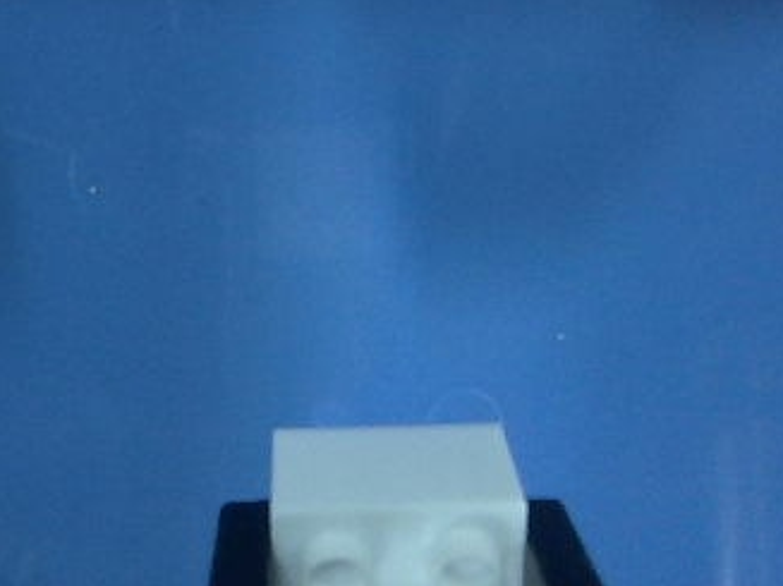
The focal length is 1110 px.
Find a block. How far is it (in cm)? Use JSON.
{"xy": [396, 520], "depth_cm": 13.6}
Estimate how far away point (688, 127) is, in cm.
22.3
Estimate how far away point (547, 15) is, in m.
0.215
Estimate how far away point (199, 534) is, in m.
0.243
